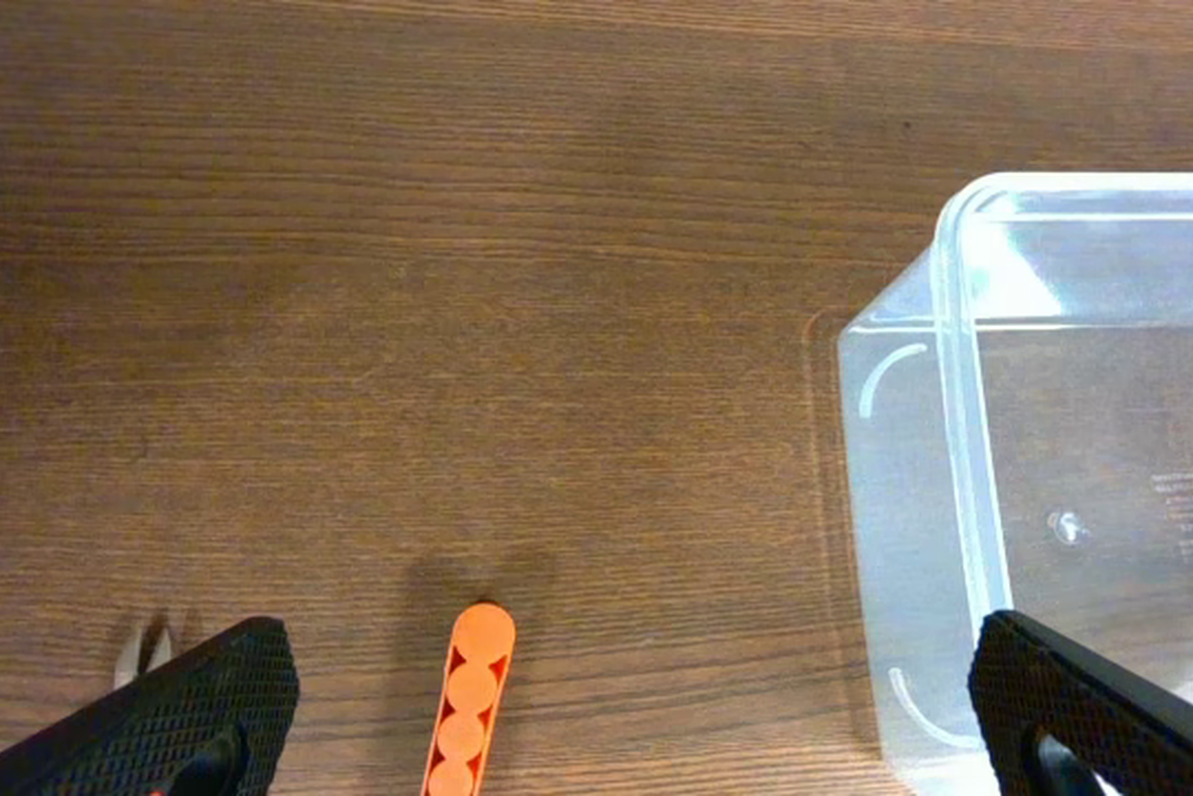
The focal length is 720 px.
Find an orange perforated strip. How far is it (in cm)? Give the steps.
Location: (471, 706)
Edges: (443, 696), (497, 706)
Size in the image = √((497 − 443)² + (706 − 696)²) = 55 px
Actual size ≈ 1.7 cm
Distance from the camera = focal length × actual size / size in the image = 720 × 1.7 / 55 = 22.3 cm
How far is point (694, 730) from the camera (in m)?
0.242
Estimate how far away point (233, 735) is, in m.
0.081
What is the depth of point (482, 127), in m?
0.281
